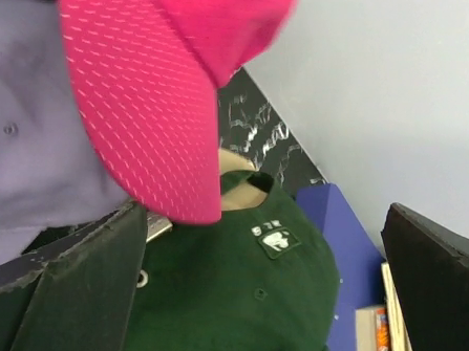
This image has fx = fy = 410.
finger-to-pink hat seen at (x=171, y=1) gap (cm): 8.7
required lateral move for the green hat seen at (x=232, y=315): left
